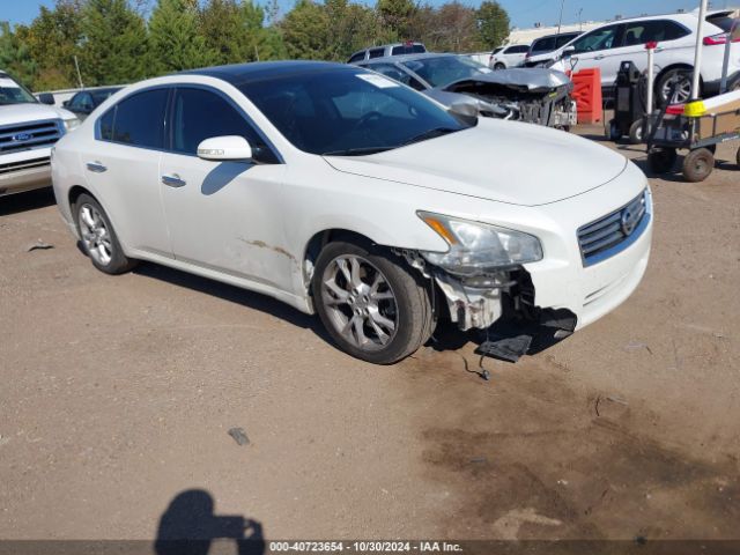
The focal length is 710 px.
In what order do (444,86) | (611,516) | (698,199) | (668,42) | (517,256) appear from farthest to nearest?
(668,42), (444,86), (698,199), (517,256), (611,516)

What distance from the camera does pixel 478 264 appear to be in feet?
11.6

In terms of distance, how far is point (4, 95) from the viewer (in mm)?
10312

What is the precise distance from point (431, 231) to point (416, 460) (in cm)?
112

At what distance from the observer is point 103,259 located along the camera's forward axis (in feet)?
20.4

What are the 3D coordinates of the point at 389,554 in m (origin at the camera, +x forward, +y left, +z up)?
(2.81, -0.08, -1.09)

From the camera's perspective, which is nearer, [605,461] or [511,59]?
[605,461]

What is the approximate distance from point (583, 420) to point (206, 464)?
6.14 feet

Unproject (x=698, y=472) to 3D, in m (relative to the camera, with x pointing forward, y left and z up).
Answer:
(3.11, -1.44, -0.85)

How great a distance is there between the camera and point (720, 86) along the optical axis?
11609 millimetres

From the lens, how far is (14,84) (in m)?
10.6

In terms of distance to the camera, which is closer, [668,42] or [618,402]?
[618,402]

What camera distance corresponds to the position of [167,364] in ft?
14.9

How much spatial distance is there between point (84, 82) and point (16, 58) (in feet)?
10.1

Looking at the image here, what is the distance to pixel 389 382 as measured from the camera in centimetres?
405

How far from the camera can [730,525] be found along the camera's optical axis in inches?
110

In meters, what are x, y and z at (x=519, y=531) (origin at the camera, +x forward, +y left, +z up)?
(2.85, -0.60, -1.02)

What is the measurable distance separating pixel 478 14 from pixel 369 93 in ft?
175

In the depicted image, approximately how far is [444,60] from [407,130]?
24.3 ft

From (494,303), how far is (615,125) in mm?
8398

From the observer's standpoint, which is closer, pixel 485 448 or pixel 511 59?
pixel 485 448

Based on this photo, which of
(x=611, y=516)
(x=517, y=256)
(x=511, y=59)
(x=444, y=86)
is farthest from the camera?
(x=511, y=59)

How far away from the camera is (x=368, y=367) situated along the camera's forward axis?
167 inches
